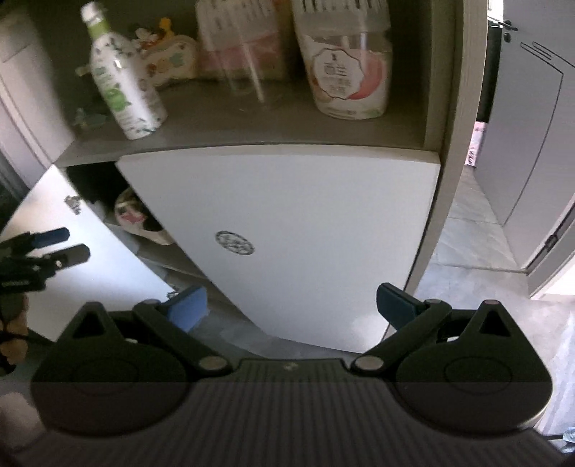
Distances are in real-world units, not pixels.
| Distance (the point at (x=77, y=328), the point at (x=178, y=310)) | 2in |
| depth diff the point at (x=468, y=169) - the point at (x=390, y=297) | 57in |
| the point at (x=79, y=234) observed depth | 21in |
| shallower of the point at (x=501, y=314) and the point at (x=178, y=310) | the point at (x=501, y=314) |
